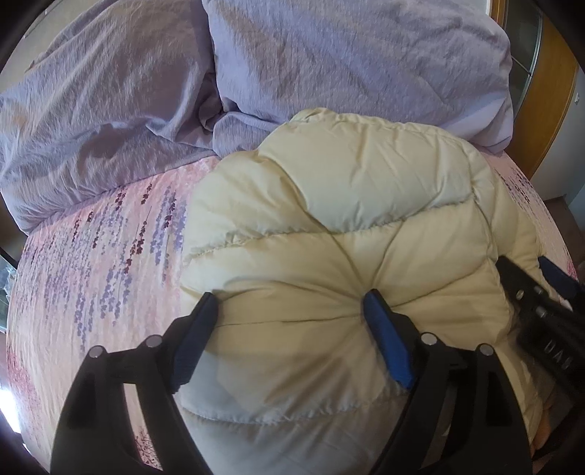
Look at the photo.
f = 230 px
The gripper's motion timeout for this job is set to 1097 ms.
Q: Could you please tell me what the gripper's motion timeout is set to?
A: 1097 ms
Q: Give an estimate of the distance between the spot at <109, 255> and the surface at <222, 88>. (in centimetres) Answer in JSON.
A: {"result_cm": 24.4}
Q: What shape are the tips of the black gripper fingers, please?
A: Rounded
Q: Quick one: depth of the spot at <109, 255>? (in centimetres) Answer in JSON.
A: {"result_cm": 20.0}
Q: What is the depth value of the surface at <429, 72>? (in centimetres) Answer in JSON.
A: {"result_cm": 18.8}
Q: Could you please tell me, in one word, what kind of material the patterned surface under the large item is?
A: Fabric
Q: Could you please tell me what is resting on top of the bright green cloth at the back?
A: The cloth at the back is greyish-lavender, not green, and nothing appears to be resting on it.
